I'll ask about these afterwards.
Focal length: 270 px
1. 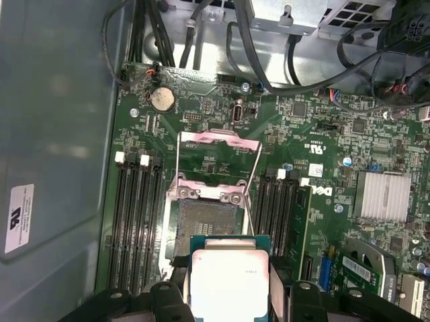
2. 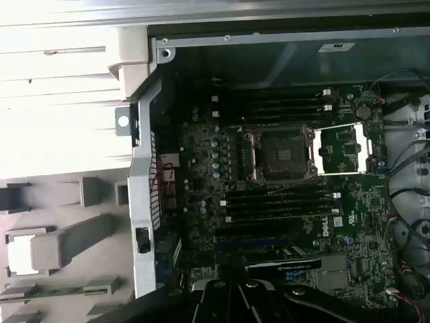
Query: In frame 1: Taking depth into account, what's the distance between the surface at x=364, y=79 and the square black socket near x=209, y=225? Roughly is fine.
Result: Approximately 207 millimeters.
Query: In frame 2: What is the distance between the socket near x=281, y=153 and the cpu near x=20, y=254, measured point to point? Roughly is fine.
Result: ~368 millimeters
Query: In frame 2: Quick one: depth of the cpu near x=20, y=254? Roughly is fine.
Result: The depth is 344 millimeters.
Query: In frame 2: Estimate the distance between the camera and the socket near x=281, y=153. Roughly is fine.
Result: 358 millimeters.
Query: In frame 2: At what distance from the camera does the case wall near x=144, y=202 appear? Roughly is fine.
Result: 204 millimeters, roughly.
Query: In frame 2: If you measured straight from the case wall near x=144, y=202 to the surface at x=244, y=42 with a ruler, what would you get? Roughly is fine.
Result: Close to 149 millimeters.
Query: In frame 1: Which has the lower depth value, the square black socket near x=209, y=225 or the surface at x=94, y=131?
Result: That would be the surface at x=94, y=131.
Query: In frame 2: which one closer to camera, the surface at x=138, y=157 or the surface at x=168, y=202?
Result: Closer: the surface at x=138, y=157
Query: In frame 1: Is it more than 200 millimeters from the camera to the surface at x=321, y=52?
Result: Yes.
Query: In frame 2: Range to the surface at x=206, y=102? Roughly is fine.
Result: I'd estimate 357 millimeters.
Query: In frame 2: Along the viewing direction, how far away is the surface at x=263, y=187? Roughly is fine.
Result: About 357 millimeters from the camera.
